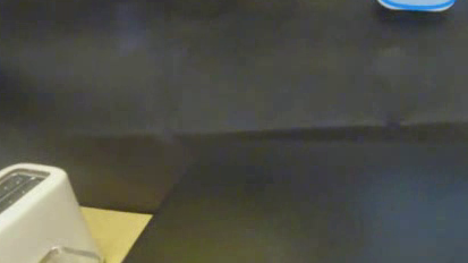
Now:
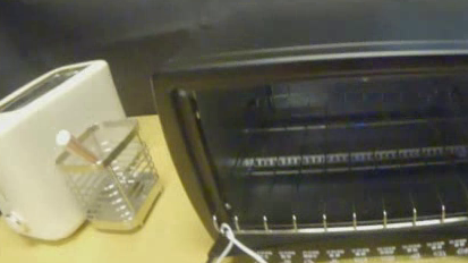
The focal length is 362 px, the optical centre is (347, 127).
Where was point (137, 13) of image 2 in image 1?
[104, 103]
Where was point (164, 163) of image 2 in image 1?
out of view
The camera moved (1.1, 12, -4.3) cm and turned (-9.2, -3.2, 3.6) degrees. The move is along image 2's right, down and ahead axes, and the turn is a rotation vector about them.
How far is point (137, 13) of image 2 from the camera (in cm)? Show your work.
Same point in image 1: (104, 103)
Lens distortion: too large to triangulate
Depth by eye ~ 48.9 cm
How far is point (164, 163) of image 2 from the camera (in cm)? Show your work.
Same point in image 1: out of view, so can't triangulate
Depth by eye ~ 45.9 cm
